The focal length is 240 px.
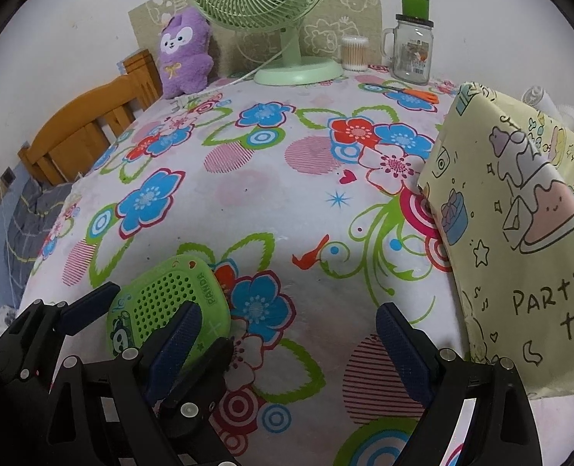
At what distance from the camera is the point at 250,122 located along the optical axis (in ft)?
0.883

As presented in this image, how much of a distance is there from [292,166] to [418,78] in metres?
0.350

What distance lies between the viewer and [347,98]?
0.287 m

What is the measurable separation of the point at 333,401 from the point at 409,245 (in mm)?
106

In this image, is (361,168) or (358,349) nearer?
(358,349)

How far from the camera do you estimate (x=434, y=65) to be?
38.2 centimetres

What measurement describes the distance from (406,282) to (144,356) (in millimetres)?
139

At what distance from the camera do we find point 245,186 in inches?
7.67

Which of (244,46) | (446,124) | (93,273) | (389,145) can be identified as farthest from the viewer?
(244,46)

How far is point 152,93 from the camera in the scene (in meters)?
0.465

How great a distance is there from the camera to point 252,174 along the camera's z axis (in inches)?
7.98

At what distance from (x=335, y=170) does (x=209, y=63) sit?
0.412 meters

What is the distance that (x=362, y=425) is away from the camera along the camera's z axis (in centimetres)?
8.4

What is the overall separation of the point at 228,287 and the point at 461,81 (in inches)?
27.58

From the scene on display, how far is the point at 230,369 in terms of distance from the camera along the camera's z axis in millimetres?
111

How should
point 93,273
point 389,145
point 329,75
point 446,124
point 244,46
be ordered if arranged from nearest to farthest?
point 446,124 < point 93,273 < point 389,145 < point 329,75 < point 244,46

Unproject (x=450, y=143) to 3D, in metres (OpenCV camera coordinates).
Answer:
(0.095, -0.053, 0.107)

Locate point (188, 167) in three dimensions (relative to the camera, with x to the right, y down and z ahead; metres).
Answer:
(-0.103, -0.070, 0.228)

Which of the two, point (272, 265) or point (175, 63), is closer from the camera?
point (272, 265)

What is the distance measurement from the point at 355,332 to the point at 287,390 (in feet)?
0.156

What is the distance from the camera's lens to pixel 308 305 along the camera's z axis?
0.128 metres

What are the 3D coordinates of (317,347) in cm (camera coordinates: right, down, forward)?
(1.6, 6.0, 11.3)

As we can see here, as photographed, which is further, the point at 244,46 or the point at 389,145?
the point at 244,46
